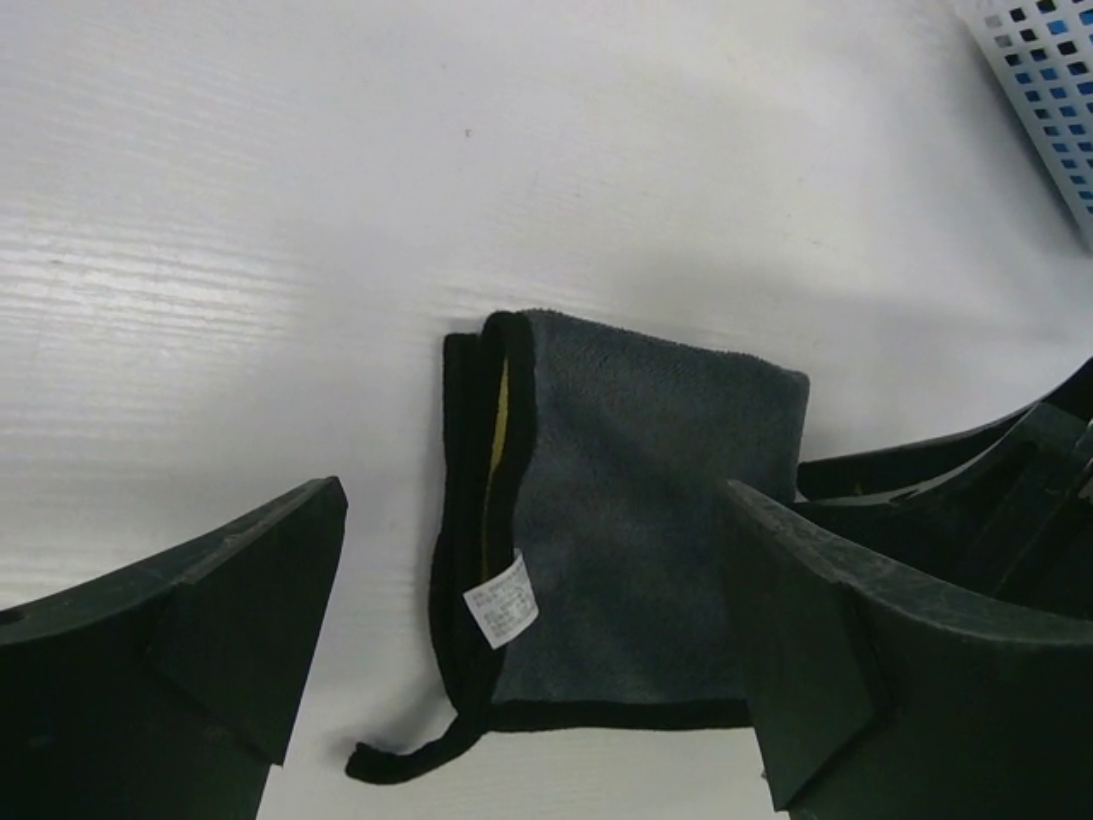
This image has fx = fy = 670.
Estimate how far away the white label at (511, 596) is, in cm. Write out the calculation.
Real size ≈ 2.2 cm
Opposite edges: (479, 625), (529, 581)
Size in pixels = √((529 - 479)² + (625 - 581)²) = 67 px
Distance from the camera = focal length · real size / size in pixels = 670 · 2.2 / 67 = 22.0 cm
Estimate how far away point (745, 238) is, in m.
0.28
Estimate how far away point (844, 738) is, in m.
0.09
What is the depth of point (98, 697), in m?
0.07
